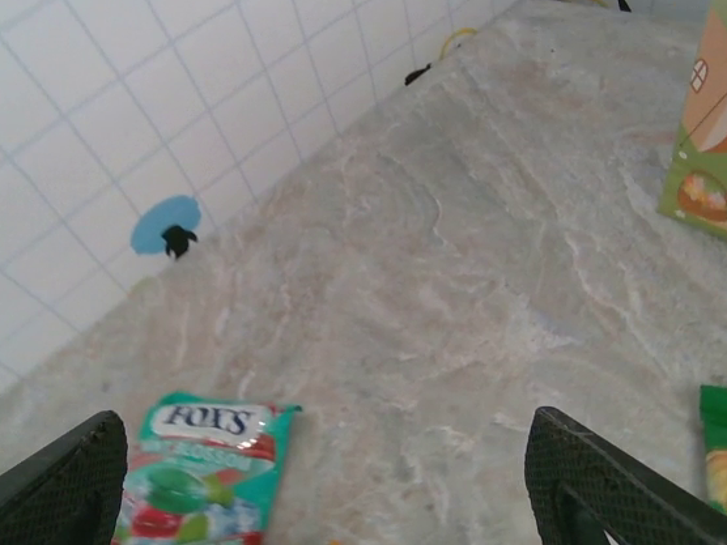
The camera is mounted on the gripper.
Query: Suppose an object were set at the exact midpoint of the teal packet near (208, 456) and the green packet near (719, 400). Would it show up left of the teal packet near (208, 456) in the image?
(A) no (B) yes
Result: A
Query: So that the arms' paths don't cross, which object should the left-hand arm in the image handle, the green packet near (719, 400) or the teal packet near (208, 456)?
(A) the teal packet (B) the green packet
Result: A
